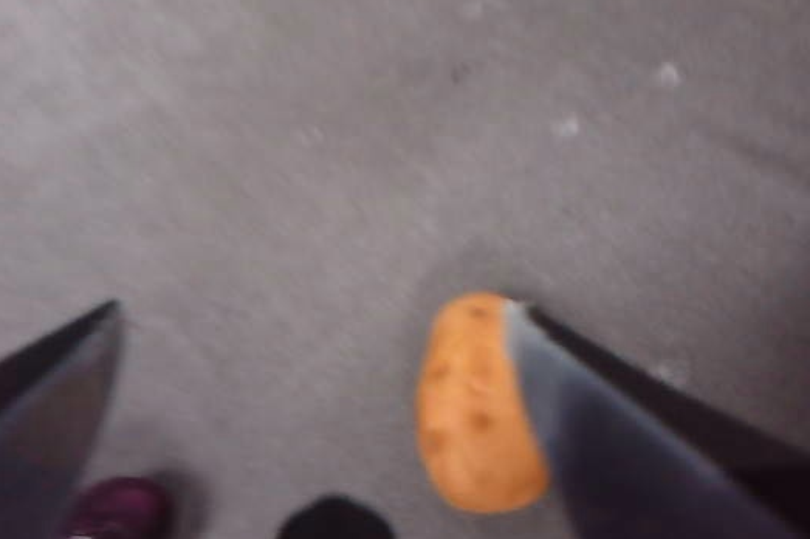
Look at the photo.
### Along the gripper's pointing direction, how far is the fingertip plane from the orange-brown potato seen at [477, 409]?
Still 111 mm.

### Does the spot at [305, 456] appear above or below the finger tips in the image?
The spot at [305, 456] appears below the finger tips in the image.

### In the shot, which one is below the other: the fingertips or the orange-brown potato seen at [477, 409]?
The orange-brown potato seen at [477, 409] appears below the fingertips in the shot.

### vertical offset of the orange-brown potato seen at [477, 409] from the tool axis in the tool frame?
Move the gripper 112 mm down.

